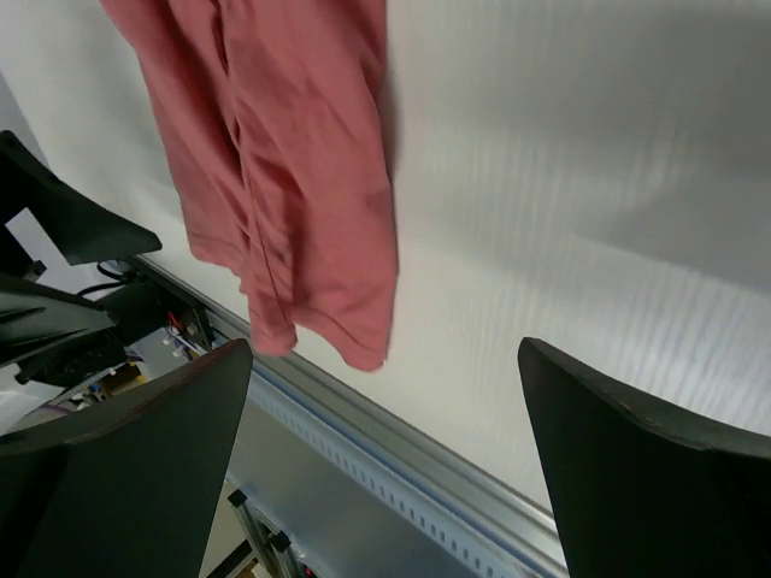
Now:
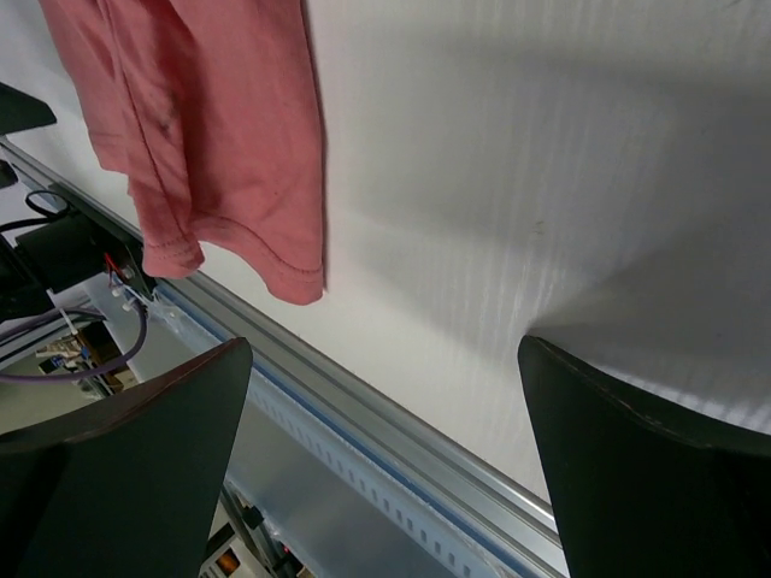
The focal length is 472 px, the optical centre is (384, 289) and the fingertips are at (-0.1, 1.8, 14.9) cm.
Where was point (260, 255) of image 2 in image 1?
[338, 336]
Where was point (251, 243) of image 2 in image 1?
[331, 327]
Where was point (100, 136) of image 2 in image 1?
[200, 237]
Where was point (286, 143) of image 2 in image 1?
[368, 269]
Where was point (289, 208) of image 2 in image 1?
[367, 309]
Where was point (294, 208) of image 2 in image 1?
[371, 309]
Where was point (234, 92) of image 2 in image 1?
[332, 235]
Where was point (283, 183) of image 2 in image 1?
[363, 292]
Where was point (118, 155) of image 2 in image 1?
[215, 252]
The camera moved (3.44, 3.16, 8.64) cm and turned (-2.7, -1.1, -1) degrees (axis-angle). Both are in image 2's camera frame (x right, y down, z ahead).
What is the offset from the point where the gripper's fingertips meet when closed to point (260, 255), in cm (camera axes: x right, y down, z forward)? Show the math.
In image 1: (338, 336)
Lens distortion: small
Without the rotation = (338, 336) rotated by (2.7, 1.1, 1) degrees = (347, 313)
Disparity in x = 347 − 260 = 87 px
Pixels from centre = 347 − 384 = -37 px
Depth = (focal length × move right − pixels from centre × move ahead) ÷ disparity = (472 × 3.44 − (-37) × 8.64) ÷ 87 = (1623.68 − (-319.68)) ÷ 87 = 1943.36 ÷ 87 = 22.3 cm
Right of the camera = (x − centre x) × depth ÷ focal length = (260 − 384) × 22.3 ÷ 472 = -5.9 cm
Down from the camera = (y − centre y) × depth ÷ focal length = (255 − 289) × 22.3 ÷ 472 = -1.6 cm
Offset = (right, down, depth) − fingertips = (-5.9, -1.6, 22.3) − (-0.1, 1.8, 14.9) = (-5.8, -3.4, 7.4) cm
If I closed now, would that point be between the fingertips? no
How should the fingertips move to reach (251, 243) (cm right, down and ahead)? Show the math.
In image 1: (331, 327)
Lens distortion: small
Without the rotation = (331, 327) rotated by (2.7, 1.1, 1) degrees = (340, 304)
Disparity in x = 340 − 251 = 89 px
Pixels from centre = 340 − 384 = -44 px
Depth = (focal length × move right − pixels from centre × move ahead) ÷ disparity = (472 × 3.44 − (-44) × 8.64) ÷ 89 = (1623.68 − (-380.16)) ÷ 89 = 2003.84 ÷ 89 = 22.5 cm
Right of the camera = (x − centre x) × depth ÷ focal length = (251 − 384) × 22.5 ÷ 472 = -6.3 cm
Down from the camera = (y − centre y) × depth ÷ focal length = (243 − 289) × 22.5 ÷ 472 = -2.2 cm
Offset = (right, down, depth) − fingertips = (-6.3, -2.2, 22.5) − (-0.1, 1.8, 14.9) = (-6.2, -4.0, 7.6) cm
If I closed now, would that point be between the fingertips? no
